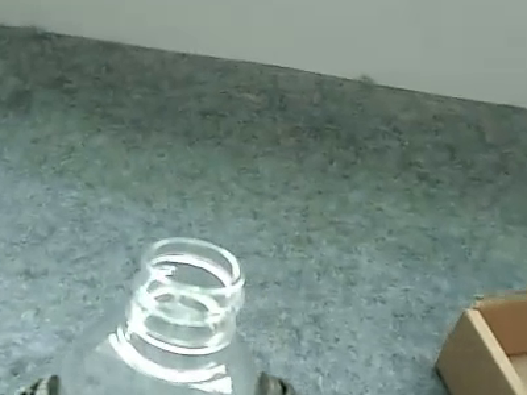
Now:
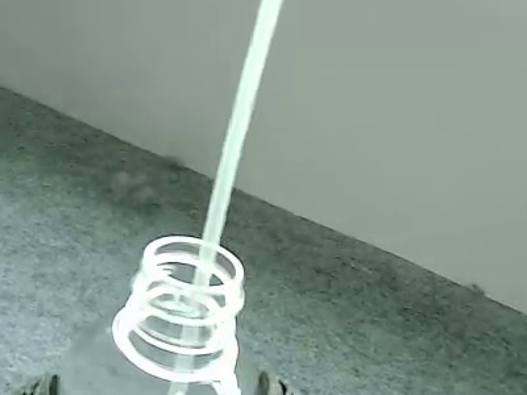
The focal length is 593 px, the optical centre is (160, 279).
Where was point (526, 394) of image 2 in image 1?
[419, 182]
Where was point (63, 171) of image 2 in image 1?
out of view
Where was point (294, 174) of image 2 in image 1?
[161, 10]
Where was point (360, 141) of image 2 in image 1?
out of view
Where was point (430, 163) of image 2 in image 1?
out of view
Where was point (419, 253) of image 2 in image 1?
[304, 60]
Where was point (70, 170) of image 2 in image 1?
out of view
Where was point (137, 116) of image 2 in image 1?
out of view
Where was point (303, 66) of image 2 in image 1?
out of view
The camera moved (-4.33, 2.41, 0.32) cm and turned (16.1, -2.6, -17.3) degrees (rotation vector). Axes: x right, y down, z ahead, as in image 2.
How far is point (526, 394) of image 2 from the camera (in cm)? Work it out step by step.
Same point in image 1: (419, 182)
Lens distortion: small
Without the rotation = (419, 182) rotated by (-16.1, 2.6, 17.3) degrees = (447, 436)
Parallax in x = 447 − 526 = -79 px
Pixels from centre = 447 − 160 = 287 px
Depth = (focal length × move right − pixels from centre × move ahead) / parallax = (593 × (-4.33) − 287 × 0.32) / (-79) = (-2567.69 − 91.84) / (-79) = -2659.53 / (-79) = 33.7 cm
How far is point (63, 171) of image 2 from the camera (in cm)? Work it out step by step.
Same point in image 1: out of view, so can't triangulate
Depth by eye ≈ 44.4 cm
